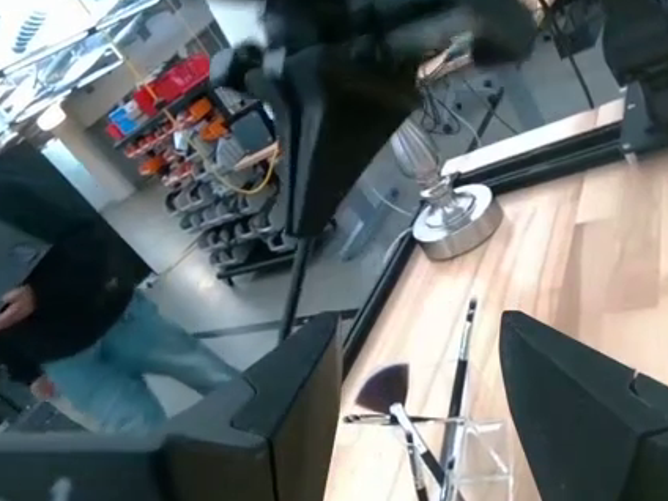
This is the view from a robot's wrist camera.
Say the depth of the point at x=629, y=5. Report lengths in inches. Answer: About 19.7 in.
Depth of the point at x=519, y=208 from the viewer? Report lengths in inches. Answer: About 26.7 in.
What's the camera depth reading for the point at x=418, y=2? Report lengths in inches. Answer: About 6.4 in.
Depth reading at the point at x=359, y=66? Report lengths in inches. Answer: About 7.9 in.
When you look at this picture and think about how far things are from the camera, which would you say is nearer, the point at x=566, y=487 or the point at x=517, y=7? Answer: The point at x=566, y=487.
Estimate the distance from the camera to the point at x=319, y=497. Report lengths in inches. Answer: About 3.3 in.
So how far is the point at x=519, y=208 from the point at x=319, y=497? Report lengths in inches. Answer: About 25.7 in.
